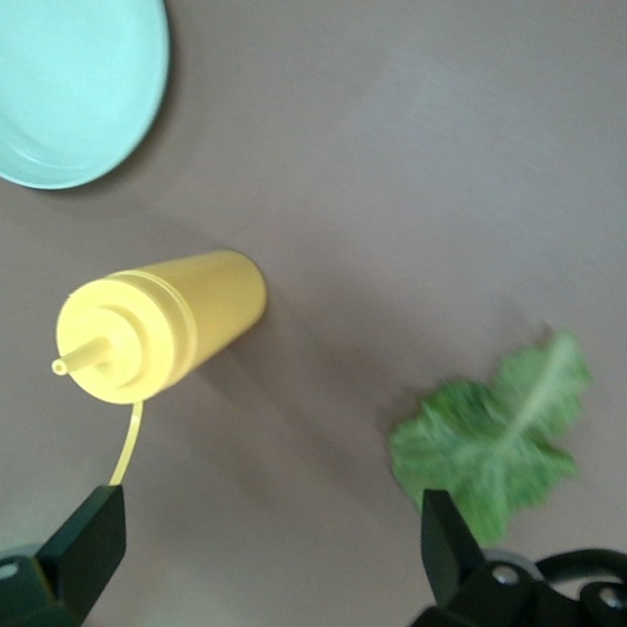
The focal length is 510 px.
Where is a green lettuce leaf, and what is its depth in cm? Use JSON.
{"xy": [474, 443], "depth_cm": 36.1}
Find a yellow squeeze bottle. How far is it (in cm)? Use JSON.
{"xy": [139, 327], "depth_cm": 22.9}
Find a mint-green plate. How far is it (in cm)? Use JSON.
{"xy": [48, 88], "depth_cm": 39.1}
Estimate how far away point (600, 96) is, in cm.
31.9
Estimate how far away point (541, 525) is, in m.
0.38
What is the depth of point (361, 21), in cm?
34.0
